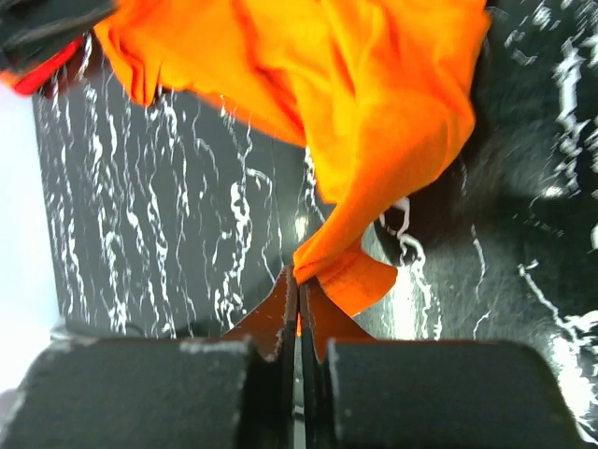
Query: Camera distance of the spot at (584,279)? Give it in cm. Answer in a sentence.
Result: The spot at (584,279) appears at a camera distance of 21.9 centimeters.
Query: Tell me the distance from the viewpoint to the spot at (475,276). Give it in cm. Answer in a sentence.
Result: The camera is separated from the spot at (475,276) by 25.6 centimeters.
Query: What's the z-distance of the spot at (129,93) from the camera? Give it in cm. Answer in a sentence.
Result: The spot at (129,93) lies at roughly 48.2 centimeters from the camera.
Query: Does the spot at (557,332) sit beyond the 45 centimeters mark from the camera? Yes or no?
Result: no
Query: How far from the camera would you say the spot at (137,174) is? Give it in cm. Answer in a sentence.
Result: Measured from the camera, the spot at (137,174) is 49.8 centimeters away.
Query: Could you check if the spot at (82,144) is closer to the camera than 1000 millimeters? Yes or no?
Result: yes
